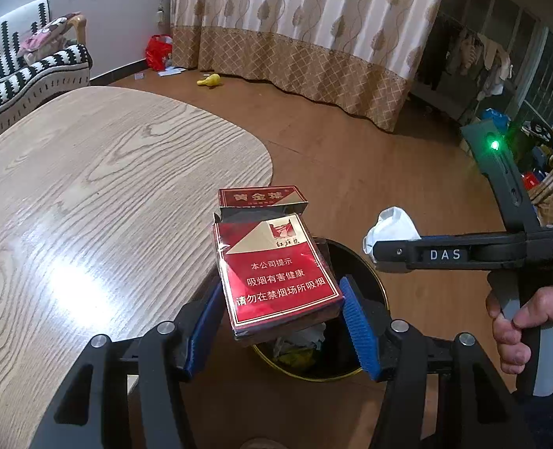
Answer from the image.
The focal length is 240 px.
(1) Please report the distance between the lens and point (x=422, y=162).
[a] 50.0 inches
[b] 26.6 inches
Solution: [a]
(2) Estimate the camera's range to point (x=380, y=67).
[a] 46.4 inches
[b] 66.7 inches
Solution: [a]
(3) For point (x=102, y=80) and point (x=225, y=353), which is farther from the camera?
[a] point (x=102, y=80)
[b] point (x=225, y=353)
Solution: [a]
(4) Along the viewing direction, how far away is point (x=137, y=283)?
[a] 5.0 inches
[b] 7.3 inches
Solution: [a]
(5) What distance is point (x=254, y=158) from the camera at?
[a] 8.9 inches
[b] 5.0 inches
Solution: [a]
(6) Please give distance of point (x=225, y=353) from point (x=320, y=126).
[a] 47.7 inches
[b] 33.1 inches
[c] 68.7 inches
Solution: [a]
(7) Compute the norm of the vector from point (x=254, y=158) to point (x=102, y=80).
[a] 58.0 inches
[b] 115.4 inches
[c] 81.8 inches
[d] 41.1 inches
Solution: [c]
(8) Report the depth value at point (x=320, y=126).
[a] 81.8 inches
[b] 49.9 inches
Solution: [b]
